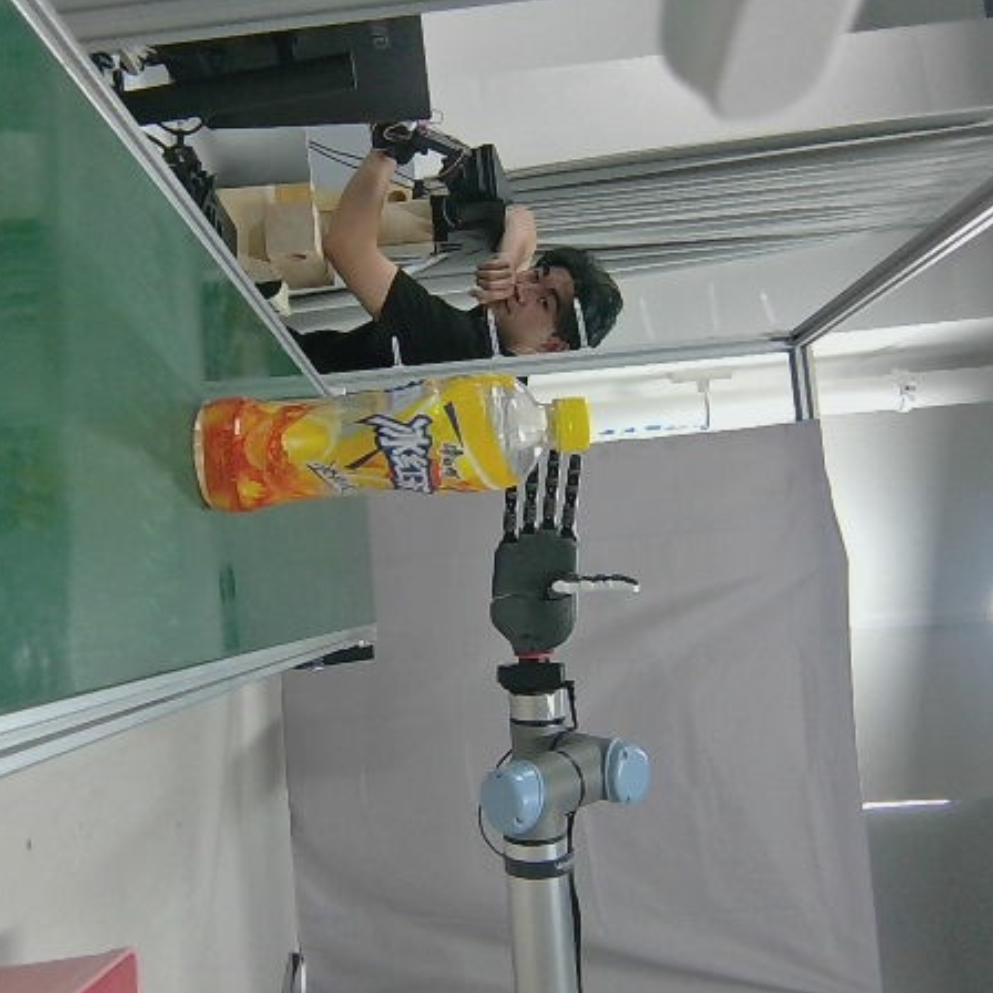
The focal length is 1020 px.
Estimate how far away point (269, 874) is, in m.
1.50
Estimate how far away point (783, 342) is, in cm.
169.5
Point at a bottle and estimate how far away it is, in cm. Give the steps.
Location: (455, 433)
Endpoints: (388, 392), (396, 489)
Apparent span = √((396 − 388)² + (489 − 392)²) = 97 px
Physical span ≈ 5.6 cm
Distance from the camera = focal length × physical span / apparent span = 1020 × 5.6 / 97 = 58.9 cm
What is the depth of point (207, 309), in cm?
61.9
